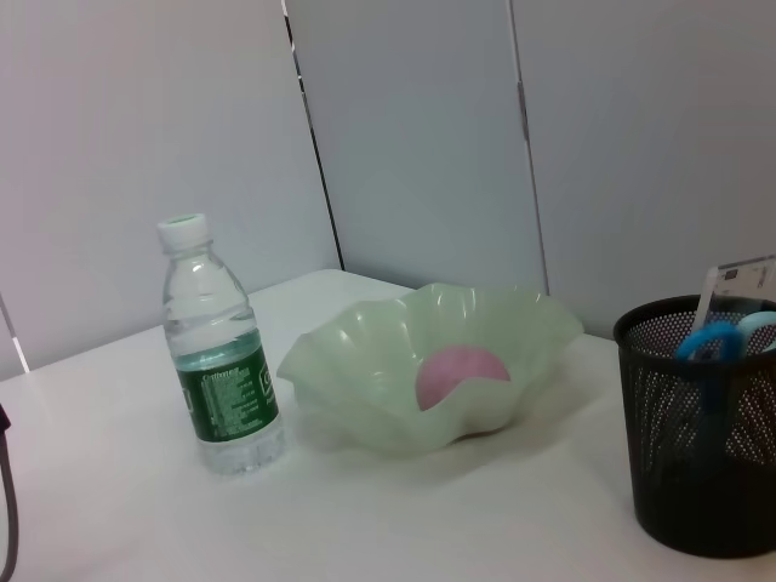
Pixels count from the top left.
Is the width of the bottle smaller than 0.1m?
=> Yep
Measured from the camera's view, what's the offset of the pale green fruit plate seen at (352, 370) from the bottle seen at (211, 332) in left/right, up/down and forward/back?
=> 0.085m to the right; 0.036m down; 0.103m forward
